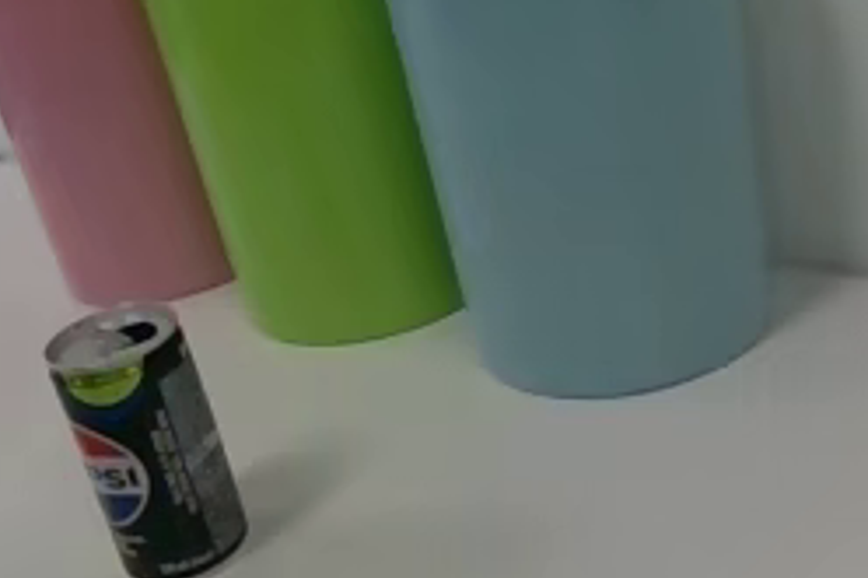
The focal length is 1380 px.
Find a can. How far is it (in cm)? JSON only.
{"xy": [152, 446], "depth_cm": 52.4}
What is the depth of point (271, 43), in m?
0.65
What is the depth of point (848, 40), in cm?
63.8
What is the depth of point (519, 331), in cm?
62.7
